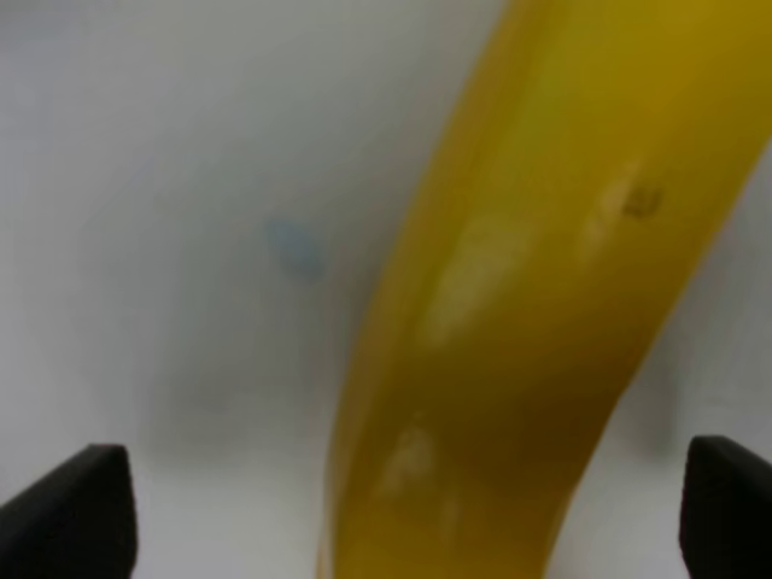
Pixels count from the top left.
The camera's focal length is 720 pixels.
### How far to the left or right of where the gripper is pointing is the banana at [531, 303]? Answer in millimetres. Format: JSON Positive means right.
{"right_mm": 16}

